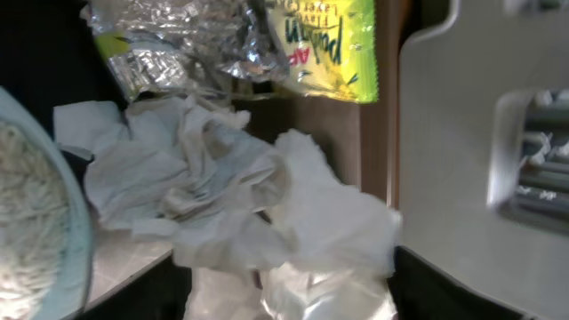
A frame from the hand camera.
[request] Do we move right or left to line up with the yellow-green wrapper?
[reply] right
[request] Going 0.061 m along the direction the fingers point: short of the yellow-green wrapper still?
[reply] yes
